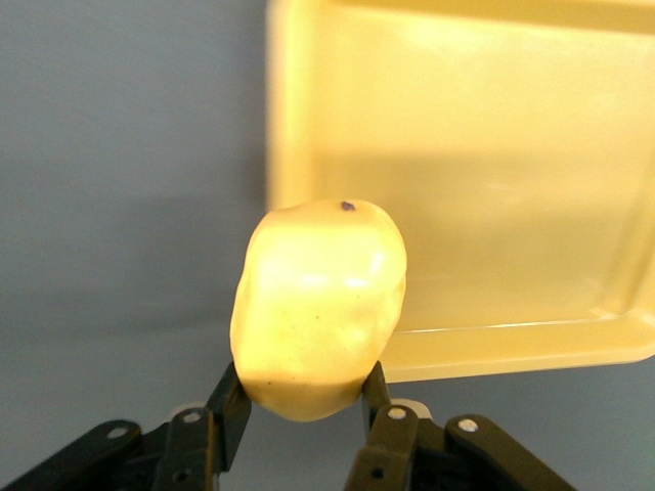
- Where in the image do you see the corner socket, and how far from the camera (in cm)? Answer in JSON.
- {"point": null, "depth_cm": null}
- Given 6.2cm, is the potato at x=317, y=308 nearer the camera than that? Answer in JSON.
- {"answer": false}
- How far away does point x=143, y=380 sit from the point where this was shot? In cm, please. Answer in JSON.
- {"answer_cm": 28.7}
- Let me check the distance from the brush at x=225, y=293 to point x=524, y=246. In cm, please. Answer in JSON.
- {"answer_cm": null}
